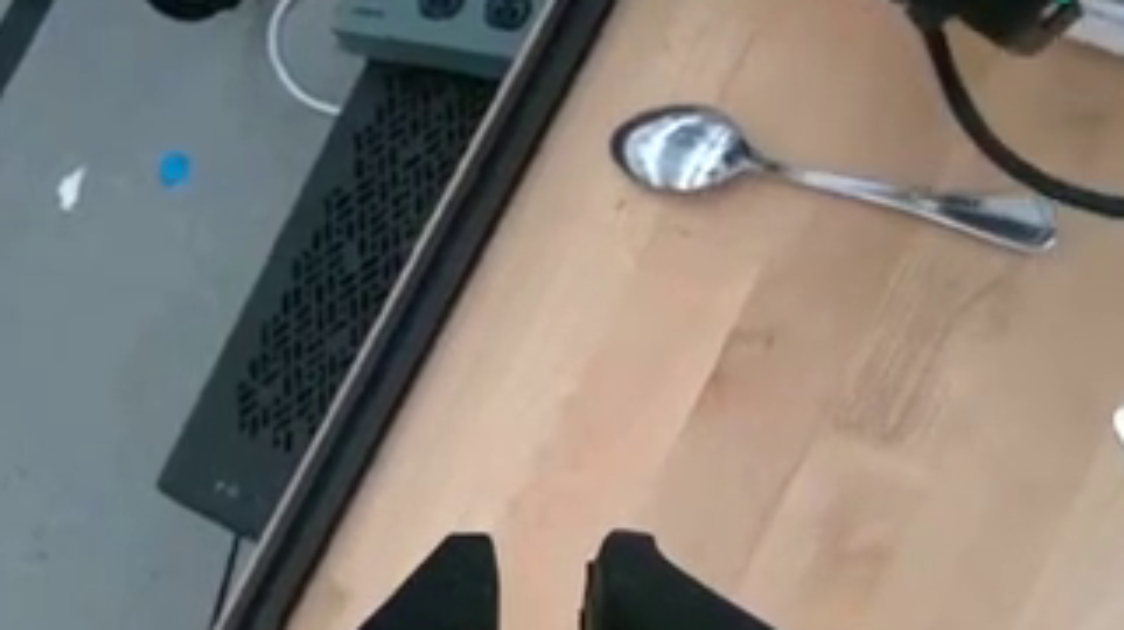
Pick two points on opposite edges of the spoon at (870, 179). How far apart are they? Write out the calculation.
Real span ≈ 17.4 cm
Endpoints: (616, 138), (1051, 209)
Span in the image = √((1051 - 616)² + (209 - 138)²) = 441 px
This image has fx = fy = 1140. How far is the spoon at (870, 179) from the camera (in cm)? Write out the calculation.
Depth = focal length × real span / span in the image = 1140 × 17.4 / 441 = 45.0 cm
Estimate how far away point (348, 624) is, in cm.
48.3
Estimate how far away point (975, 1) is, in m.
0.302
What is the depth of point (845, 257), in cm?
45.7
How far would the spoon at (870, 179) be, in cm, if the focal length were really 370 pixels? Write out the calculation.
Depth = focal length × real span / span in the image = 370 × 17.4 / 441 = 14.6 cm
